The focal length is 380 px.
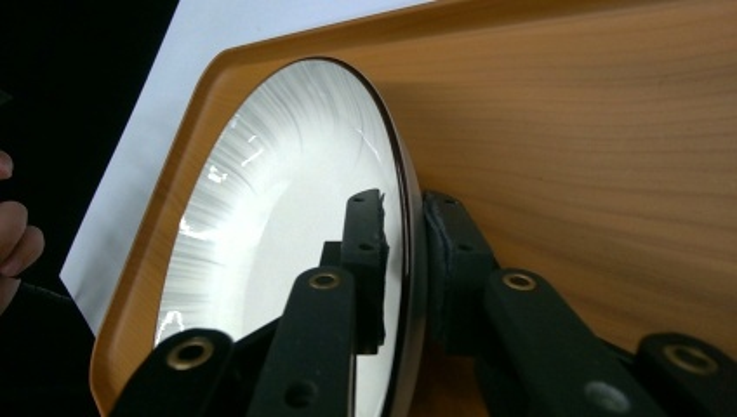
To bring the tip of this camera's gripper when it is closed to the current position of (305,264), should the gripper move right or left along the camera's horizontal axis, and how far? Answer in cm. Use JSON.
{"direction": "left", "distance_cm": 3.6}

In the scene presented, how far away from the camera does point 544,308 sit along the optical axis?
62 mm

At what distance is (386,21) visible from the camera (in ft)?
0.577

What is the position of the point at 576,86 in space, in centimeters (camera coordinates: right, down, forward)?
(6.7, -3.9, 12.1)

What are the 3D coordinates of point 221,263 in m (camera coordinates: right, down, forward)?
(-0.077, 0.029, 0.198)

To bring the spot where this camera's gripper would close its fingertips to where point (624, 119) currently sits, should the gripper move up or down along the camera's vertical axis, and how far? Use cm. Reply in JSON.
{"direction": "up", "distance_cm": 3.3}

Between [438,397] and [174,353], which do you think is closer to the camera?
[174,353]

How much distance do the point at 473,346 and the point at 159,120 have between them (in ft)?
1.303

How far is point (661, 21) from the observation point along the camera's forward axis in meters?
0.110

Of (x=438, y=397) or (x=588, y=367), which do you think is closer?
(x=588, y=367)

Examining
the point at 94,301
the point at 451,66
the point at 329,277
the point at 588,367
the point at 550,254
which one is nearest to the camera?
the point at 588,367

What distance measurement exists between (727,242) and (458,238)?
66mm

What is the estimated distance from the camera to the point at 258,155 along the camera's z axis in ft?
0.647

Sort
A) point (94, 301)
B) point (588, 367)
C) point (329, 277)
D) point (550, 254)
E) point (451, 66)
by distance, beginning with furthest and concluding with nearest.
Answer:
1. point (94, 301)
2. point (451, 66)
3. point (550, 254)
4. point (329, 277)
5. point (588, 367)

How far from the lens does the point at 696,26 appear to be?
0.343 ft

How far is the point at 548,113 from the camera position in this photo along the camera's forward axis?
0.408 feet

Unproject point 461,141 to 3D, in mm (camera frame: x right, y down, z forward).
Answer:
(35, -25, 143)

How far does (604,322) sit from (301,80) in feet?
0.502

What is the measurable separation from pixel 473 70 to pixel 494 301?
110mm

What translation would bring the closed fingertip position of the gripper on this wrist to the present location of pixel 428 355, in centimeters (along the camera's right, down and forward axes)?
(1.0, 4.0, 0.8)

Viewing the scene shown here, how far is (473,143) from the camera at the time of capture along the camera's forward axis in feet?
0.457

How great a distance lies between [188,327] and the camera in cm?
19.1

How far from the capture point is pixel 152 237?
11.67 inches

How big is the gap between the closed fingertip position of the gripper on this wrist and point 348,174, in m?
0.057

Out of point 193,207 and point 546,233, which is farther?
point 193,207

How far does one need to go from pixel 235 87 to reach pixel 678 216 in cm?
27.3
